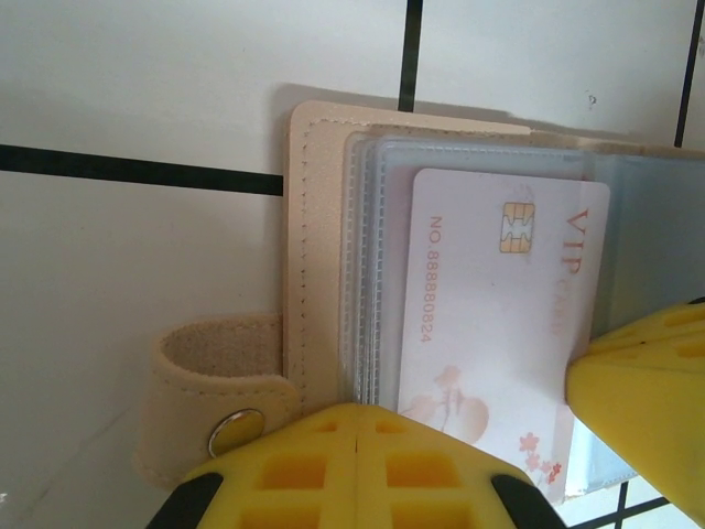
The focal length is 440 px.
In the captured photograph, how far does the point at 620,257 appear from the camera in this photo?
117 mm

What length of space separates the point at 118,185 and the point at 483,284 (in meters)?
0.075

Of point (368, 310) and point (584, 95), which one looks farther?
point (584, 95)

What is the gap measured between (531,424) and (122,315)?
98 mm

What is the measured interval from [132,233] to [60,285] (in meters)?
0.014

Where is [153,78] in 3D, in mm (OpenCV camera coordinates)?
(-33, -32, 73)

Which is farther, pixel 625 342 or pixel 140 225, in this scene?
pixel 625 342

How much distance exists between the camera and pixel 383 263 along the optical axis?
0.290ft

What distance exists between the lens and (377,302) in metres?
0.089

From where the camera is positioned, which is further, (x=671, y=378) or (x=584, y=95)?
(x=584, y=95)

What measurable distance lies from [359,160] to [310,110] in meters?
0.014

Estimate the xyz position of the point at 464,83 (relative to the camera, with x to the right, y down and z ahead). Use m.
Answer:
(0.026, -0.042, 0.099)

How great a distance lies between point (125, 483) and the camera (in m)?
0.080

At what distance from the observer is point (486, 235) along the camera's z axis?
96 millimetres

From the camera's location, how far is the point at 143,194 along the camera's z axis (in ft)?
0.247

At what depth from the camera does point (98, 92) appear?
0.231ft

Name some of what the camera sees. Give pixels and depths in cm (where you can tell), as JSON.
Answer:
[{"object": "looped tan strap", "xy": [209, 375]}, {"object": "white VIP card", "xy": [485, 320], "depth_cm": 9.9}]

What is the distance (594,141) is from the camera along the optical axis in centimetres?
11.8
